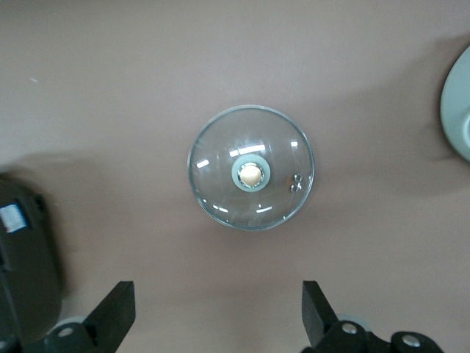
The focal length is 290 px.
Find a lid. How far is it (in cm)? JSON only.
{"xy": [250, 161], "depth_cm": 50.7}
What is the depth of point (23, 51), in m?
0.52
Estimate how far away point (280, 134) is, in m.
0.52
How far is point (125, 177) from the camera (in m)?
0.56
